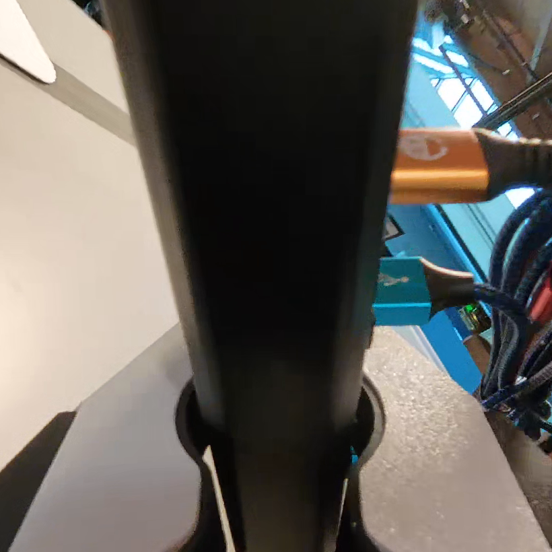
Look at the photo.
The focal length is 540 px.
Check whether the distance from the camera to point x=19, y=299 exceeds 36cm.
No
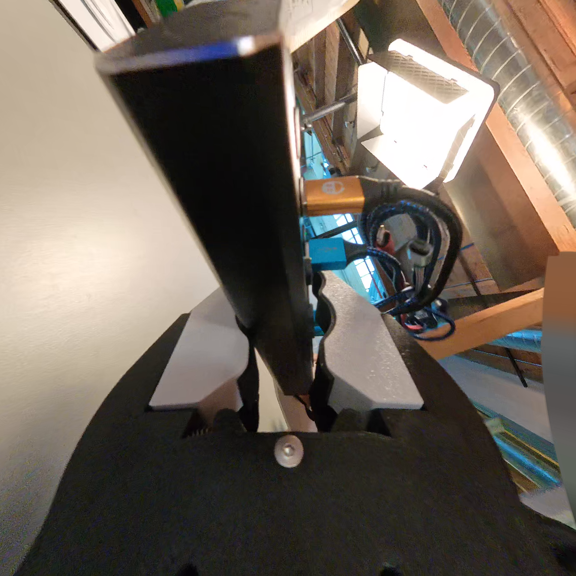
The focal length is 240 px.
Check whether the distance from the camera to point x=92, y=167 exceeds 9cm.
Yes
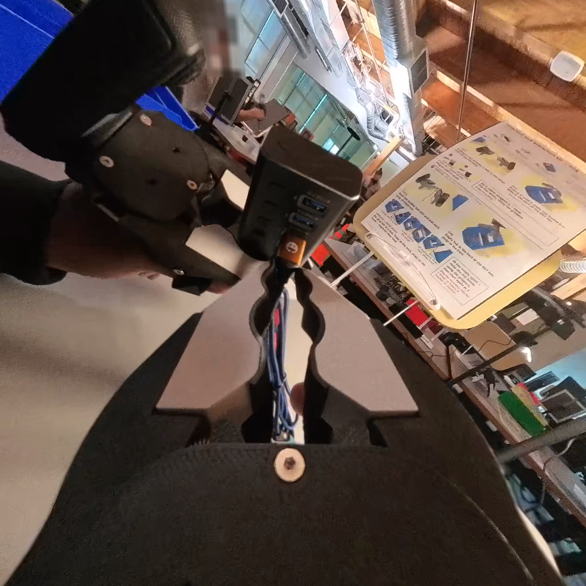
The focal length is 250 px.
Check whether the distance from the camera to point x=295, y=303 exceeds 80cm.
No
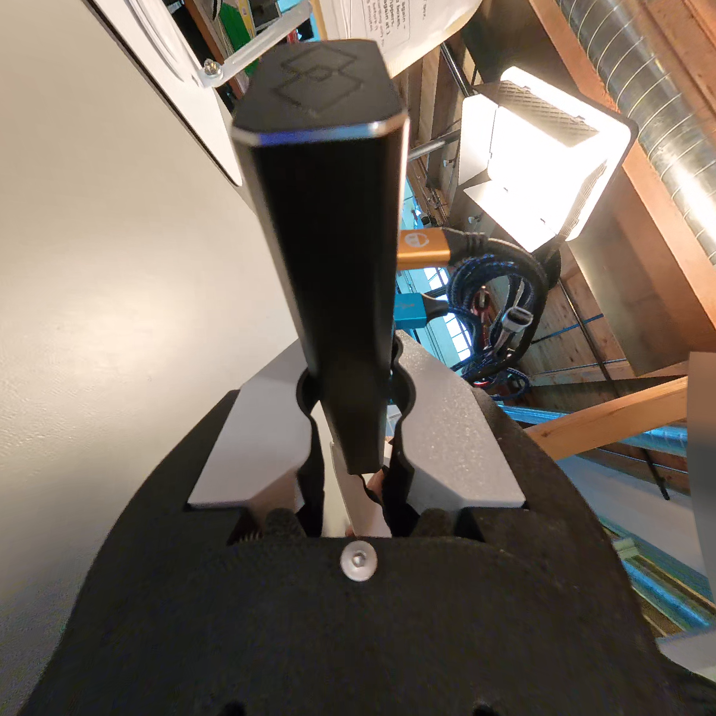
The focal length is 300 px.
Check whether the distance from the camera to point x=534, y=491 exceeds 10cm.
No
